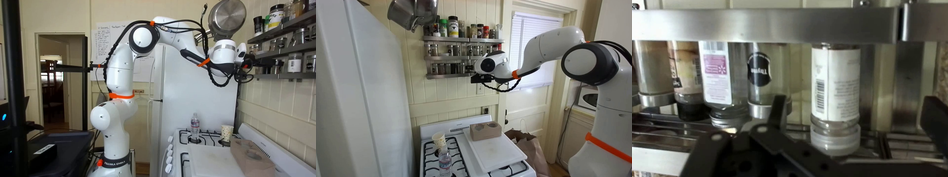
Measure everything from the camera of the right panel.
The direct distance between the point at (817, 89) and the bottom shelf at pixel (635, 155) works out to 18.4cm.
The camera is separated from the bottom shelf at pixel (635, 155) by 24.9cm.
Seen from the camera, the point at (817, 89) lies at a depth of 20.5cm.
The distance between the camera and the point at (715, 87) comes out to 24.8cm.
From the viewpoint of this photo, the point at (771, 125) is 12.1cm away.
